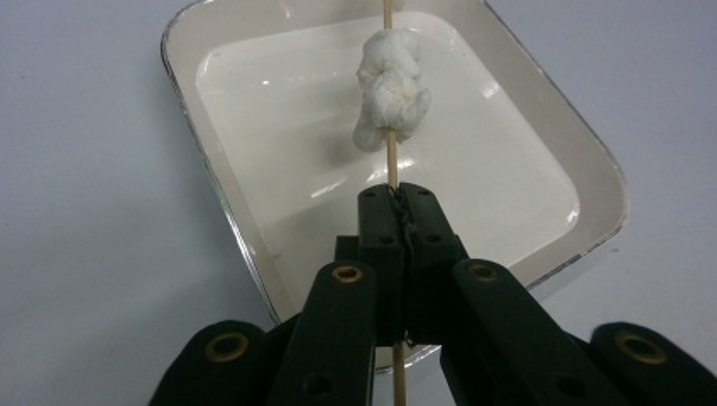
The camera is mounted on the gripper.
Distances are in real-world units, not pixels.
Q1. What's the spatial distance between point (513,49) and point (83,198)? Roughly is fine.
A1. 19 cm

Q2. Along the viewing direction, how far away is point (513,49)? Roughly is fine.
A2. 17 cm

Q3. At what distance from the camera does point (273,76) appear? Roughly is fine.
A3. 16 cm

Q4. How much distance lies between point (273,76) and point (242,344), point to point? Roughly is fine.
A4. 13 cm

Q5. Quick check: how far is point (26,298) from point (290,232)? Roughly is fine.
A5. 8 cm

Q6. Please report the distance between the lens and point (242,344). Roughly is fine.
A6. 6 cm

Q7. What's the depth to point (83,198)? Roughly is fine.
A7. 12 cm

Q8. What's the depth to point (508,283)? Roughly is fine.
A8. 7 cm

